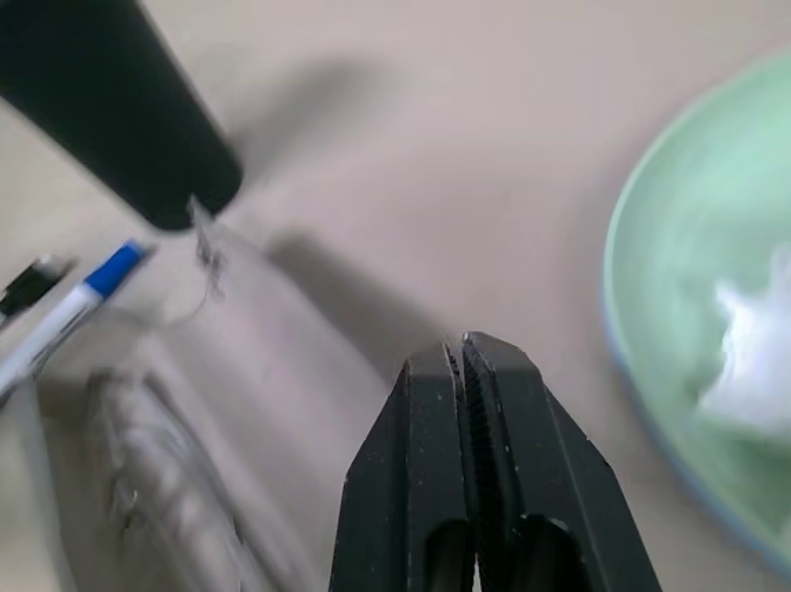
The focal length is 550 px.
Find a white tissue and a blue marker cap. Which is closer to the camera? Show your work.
White tissue: at (783, 388), depth: about 12.8 cm
Blue marker cap: at (104, 280), depth: about 26.1 cm
Depths: 12.8 < 26.1
Answer: white tissue
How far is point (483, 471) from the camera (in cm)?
6.9
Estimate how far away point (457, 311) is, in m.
0.190
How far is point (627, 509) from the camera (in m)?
0.063
